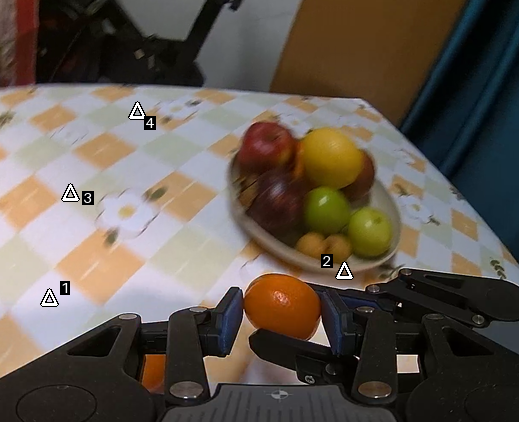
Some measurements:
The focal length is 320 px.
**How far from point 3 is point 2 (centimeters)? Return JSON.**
{"value_cm": 26.0}

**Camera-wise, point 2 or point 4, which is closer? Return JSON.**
{"value": "point 2"}

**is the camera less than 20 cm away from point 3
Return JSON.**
{"value": false}

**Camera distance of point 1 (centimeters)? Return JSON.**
{"value_cm": 19.3}

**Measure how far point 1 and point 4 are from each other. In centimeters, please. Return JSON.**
{"value_cm": 28.0}

